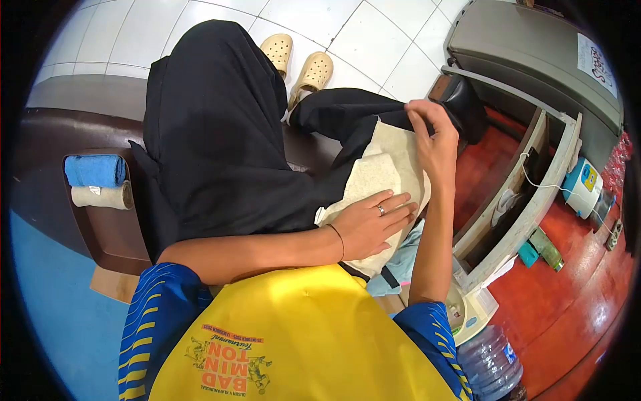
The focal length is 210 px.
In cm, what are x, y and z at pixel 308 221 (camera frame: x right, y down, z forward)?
(-2.4, 2.3, 30.4)

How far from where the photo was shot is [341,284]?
0.30 meters

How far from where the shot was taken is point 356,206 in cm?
31.3

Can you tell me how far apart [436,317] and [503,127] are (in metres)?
1.21

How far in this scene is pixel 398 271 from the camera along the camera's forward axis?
0.50 m

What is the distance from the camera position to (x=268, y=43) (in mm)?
521

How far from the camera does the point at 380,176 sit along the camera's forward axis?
317 millimetres

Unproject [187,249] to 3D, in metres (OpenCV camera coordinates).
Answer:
(-0.177, 0.056, 0.216)

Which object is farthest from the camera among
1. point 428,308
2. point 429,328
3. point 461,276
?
point 461,276

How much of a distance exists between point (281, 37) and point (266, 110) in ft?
1.75

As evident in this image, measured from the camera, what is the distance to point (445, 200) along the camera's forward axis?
260 mm

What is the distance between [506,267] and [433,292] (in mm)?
785

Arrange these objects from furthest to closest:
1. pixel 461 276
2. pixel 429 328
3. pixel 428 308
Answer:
pixel 461 276 → pixel 428 308 → pixel 429 328

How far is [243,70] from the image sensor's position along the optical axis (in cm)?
20.3

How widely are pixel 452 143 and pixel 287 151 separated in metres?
0.54

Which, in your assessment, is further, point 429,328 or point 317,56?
point 317,56

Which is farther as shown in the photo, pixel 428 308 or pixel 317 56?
pixel 317 56

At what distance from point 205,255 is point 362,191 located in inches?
9.54

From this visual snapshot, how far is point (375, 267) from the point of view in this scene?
1.227 ft

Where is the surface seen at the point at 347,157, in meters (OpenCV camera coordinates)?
(0.040, -0.086, 0.356)

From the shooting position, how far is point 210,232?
23.8 centimetres

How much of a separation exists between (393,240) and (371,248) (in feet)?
0.20
